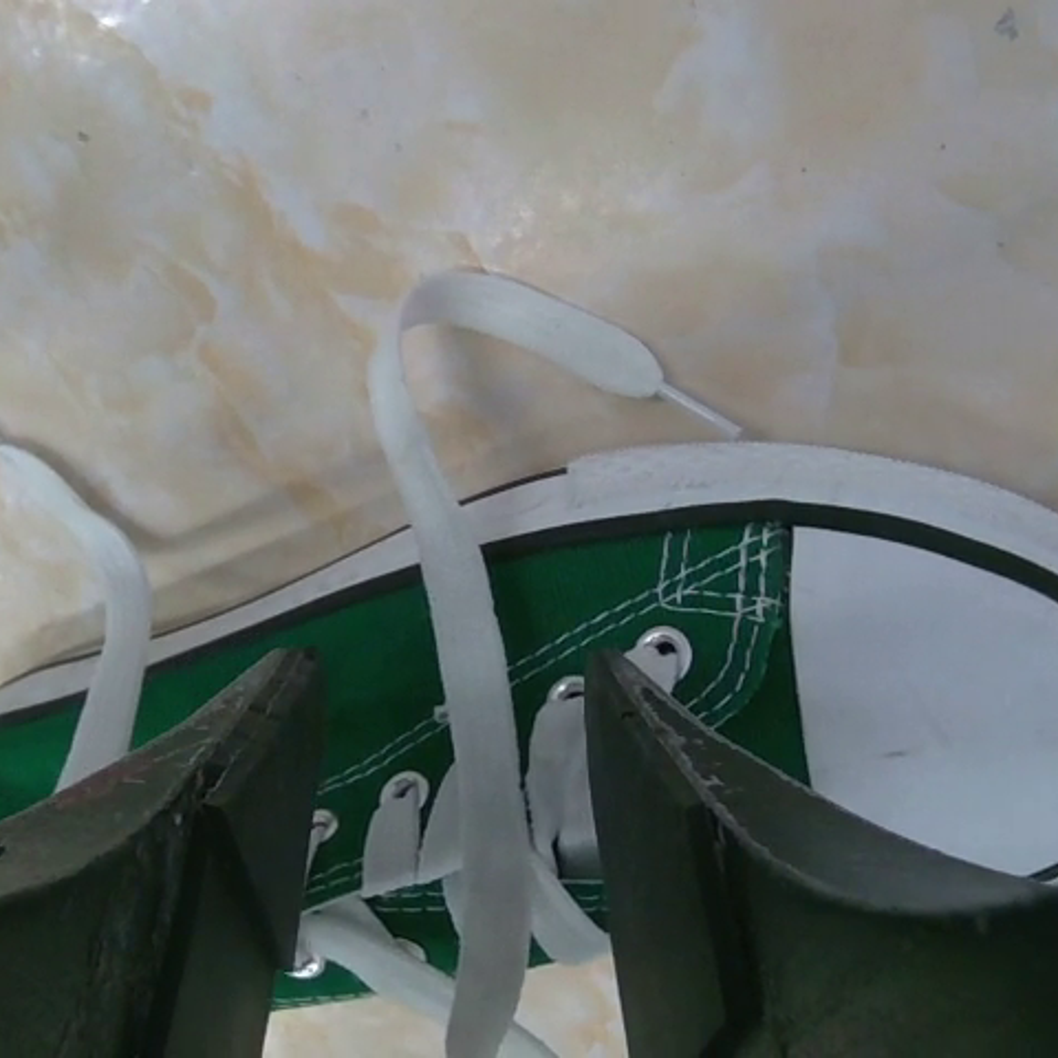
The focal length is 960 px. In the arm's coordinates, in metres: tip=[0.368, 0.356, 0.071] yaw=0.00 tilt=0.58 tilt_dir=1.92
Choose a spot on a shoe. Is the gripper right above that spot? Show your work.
Shoe: at (880, 618)
Going straight down, the gripper lands at: (458, 641)
Offset right in the image ≈ 0.065 m
Offset up in the image ≈ 0.009 m
Image right, in the arm's axes = (cos(yaw), sin(yaw)) = (cos(0.00), sin(0.00)) = (1.000, 0.000)
Image up, in the arm's axes = (-sin(yaw), cos(yaw)) = (0.000, 1.000)
Move = offset right × image right + offset up × image up = 0.065 × (1.000, 0.000) + 0.009 × (0.000, 1.000) = (0.065, 0.009) m
New position = tip + move = (0.368, 0.356) + (0.065, 0.009) = (0.433, 0.365) m
Length of the move = √(0.065² + 0.009²) = 0.066 m
Lined up (within 0.02 m)? 0.066 ≥ 0.02, so no
